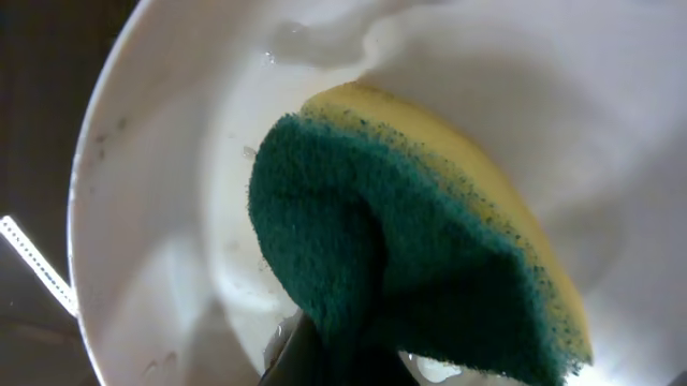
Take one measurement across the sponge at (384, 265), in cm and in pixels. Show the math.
Real size ≈ 6.4 cm
Endpoints: (301, 307), (521, 199)
Size in the image = sqrt((521 - 301)^2 + (307 - 199)^2) = 245 px
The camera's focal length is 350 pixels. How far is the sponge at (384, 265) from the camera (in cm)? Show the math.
Distance = focal length * real size / size in the image = 350 * 6.4 / 245 = 9.1 cm
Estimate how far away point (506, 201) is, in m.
0.090
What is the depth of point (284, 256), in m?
0.084
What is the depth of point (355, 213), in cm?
8.2
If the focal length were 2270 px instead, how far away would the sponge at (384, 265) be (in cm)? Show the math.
Distance = focal length * real size / size in the image = 2270 * 6.4 / 245 = 59.3 cm
